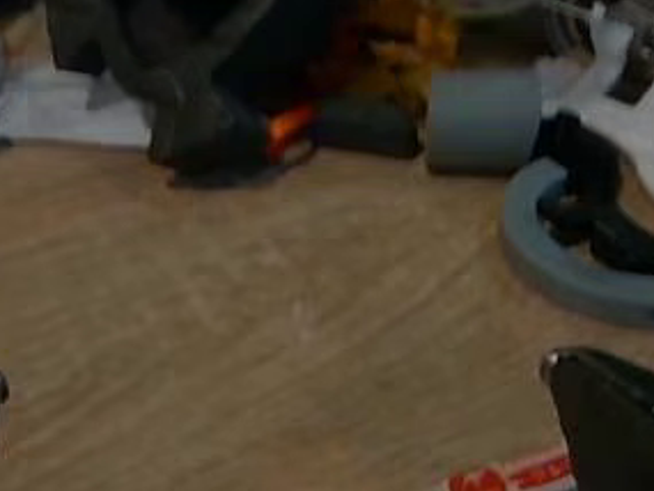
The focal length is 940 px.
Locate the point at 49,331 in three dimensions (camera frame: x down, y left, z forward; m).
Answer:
(0.024, 0.077, 0.250)

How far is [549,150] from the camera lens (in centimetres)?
30.0

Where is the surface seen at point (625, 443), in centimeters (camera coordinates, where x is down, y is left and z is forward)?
(1.9, -2.8, 9.5)

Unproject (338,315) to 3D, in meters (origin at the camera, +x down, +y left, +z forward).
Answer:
(0.019, -0.002, 0.254)

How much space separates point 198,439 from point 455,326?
0.243ft

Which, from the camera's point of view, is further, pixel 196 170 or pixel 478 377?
pixel 196 170

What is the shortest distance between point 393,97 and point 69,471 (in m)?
0.176

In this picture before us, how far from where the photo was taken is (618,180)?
0.292 m

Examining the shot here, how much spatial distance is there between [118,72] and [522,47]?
150 millimetres

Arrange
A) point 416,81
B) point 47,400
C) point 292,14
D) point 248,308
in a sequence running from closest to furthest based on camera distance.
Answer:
point 47,400 < point 248,308 < point 292,14 < point 416,81

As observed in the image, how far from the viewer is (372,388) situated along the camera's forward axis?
0.234 metres

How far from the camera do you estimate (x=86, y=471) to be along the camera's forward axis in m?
0.213

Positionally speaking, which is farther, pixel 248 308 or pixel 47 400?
pixel 248 308

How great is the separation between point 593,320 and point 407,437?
6.3cm

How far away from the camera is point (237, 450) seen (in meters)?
0.218

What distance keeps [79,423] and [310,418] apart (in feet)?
0.186

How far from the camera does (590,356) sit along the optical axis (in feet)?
0.352

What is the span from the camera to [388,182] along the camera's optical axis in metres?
0.301

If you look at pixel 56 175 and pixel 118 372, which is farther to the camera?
pixel 56 175

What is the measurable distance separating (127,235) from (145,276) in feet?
0.072

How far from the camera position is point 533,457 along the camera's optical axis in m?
0.213

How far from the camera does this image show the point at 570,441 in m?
0.108

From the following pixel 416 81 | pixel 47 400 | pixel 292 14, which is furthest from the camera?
pixel 416 81
